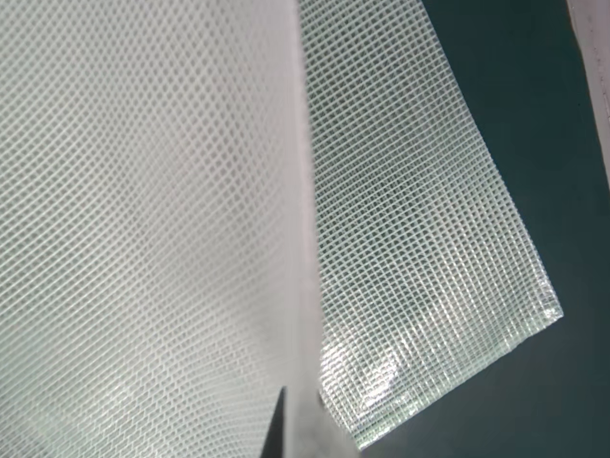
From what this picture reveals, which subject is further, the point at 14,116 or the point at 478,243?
the point at 478,243

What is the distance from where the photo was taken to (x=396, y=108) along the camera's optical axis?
0.15 m

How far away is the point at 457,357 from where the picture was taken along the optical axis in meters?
0.17

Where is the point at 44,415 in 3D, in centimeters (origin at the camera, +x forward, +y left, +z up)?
(13.2, 11.2, -7.4)

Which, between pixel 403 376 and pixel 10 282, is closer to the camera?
pixel 10 282

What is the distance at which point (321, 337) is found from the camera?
0.504ft

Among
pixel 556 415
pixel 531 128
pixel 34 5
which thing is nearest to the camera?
pixel 34 5

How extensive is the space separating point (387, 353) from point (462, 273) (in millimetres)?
52

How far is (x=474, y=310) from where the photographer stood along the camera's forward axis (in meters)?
0.17

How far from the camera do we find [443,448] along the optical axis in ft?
0.60

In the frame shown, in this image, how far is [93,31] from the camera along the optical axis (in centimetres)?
11.1

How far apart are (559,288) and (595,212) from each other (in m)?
0.04

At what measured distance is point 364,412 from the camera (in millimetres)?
167

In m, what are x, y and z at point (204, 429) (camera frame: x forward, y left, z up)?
(0.140, 0.045, -0.082)

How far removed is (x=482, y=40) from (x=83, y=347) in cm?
21.4

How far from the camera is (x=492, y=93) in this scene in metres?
0.16

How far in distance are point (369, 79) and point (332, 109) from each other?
2.1cm

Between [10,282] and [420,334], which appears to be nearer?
[10,282]

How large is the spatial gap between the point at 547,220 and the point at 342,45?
5.01 inches

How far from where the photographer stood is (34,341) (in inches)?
4.97

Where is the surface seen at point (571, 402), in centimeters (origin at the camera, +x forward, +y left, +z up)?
(19.1, -14.7, -9.0)

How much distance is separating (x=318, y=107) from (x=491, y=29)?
3.37 inches

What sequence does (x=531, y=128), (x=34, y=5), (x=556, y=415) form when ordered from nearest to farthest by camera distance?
(x=34, y=5)
(x=531, y=128)
(x=556, y=415)
